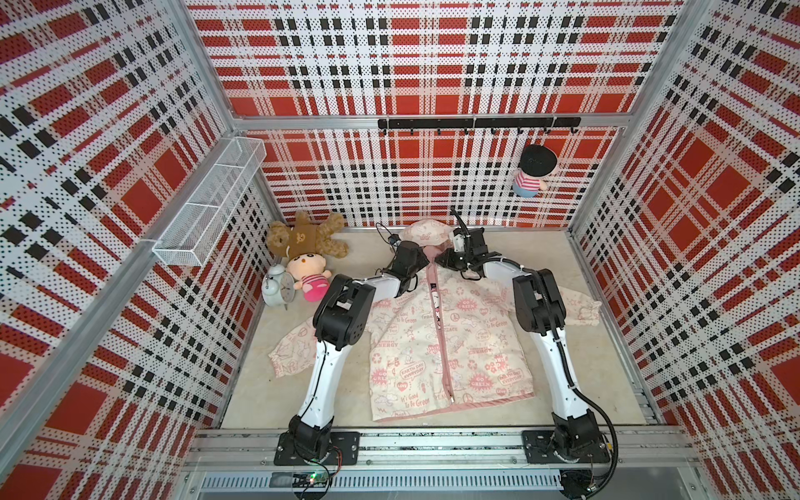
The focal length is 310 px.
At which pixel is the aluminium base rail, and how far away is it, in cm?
(248, 453), 76.1 cm
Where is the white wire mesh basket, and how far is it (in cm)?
(190, 238), 69.5 cm
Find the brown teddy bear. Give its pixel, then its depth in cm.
(283, 240), 107.5 cm
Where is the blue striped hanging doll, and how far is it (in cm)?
(537, 161), 94.0 cm
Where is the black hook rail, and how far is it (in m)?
(574, 123), 0.903 m
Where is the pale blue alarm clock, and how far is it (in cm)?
(278, 287), 93.0 cm
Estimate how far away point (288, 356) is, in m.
0.89
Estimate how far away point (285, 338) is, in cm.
92.7
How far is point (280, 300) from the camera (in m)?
0.95
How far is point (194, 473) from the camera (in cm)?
72.2
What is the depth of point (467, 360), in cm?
89.5
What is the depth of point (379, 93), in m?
0.87
